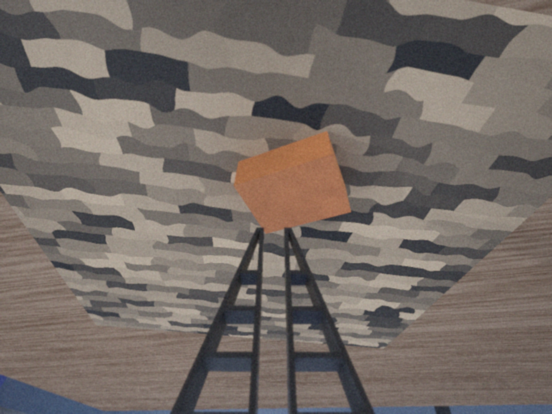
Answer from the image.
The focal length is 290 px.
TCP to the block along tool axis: 2.1 cm
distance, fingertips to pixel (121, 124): 8.4 cm
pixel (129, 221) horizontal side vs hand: left
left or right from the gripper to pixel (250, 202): left
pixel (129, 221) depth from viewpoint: 17.4 cm
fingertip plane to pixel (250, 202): 2.2 cm
